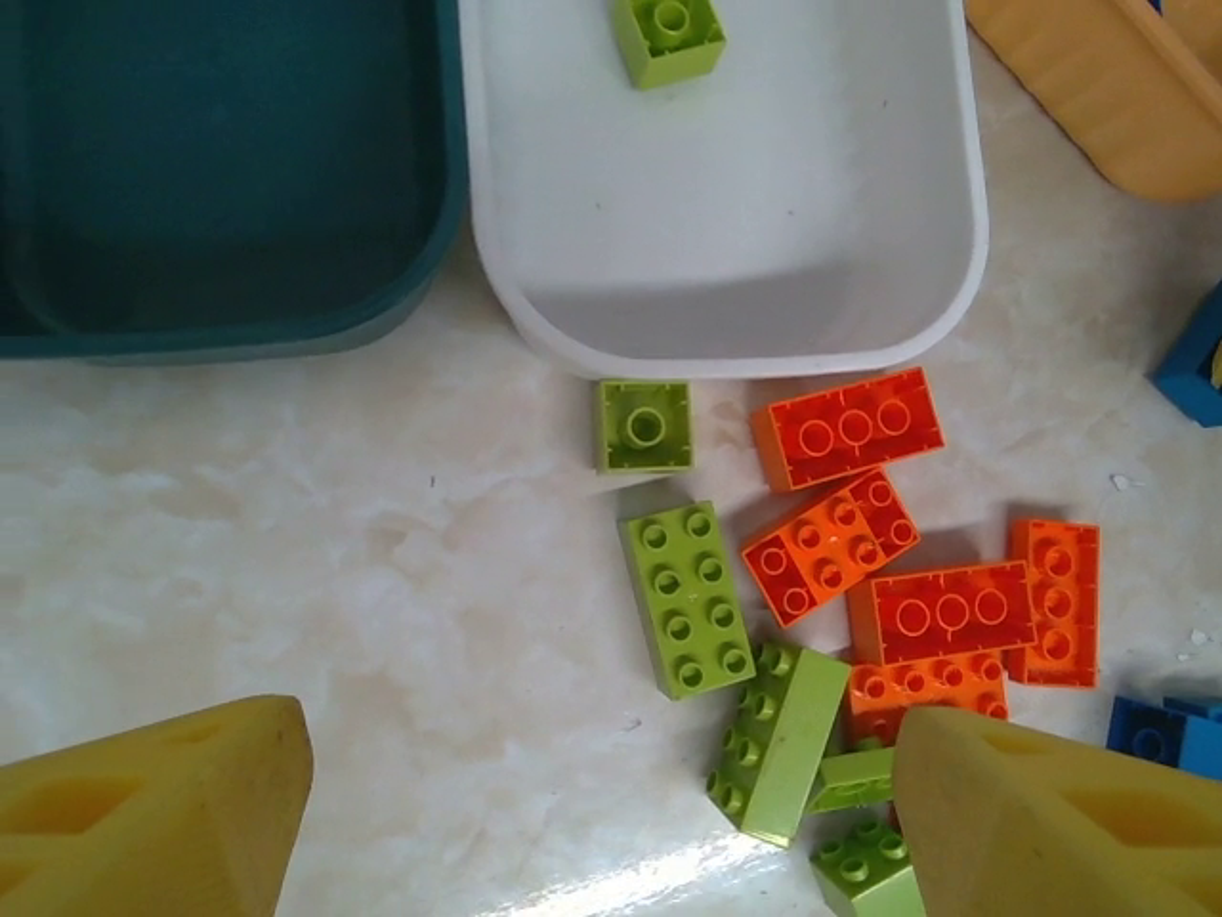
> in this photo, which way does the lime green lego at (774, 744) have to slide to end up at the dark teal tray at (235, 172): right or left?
left
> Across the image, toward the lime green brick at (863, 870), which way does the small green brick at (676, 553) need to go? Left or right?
right
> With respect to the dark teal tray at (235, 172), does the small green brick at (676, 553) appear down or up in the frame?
down
